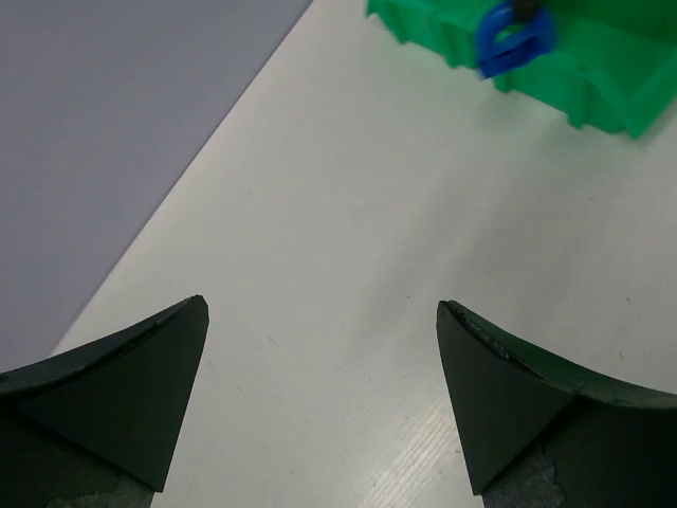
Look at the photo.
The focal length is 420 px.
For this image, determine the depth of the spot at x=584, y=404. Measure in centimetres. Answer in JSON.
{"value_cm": 6}
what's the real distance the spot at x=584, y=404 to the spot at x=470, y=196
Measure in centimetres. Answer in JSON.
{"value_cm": 38}
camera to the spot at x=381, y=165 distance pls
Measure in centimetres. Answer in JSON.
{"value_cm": 48}
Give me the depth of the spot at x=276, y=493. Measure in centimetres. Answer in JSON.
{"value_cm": 40}
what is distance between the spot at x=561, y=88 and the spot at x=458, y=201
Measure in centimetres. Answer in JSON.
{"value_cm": 13}
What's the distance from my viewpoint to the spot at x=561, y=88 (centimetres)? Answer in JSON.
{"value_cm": 37}
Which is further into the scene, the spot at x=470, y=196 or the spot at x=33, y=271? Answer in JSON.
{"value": "spot at x=33, y=271"}
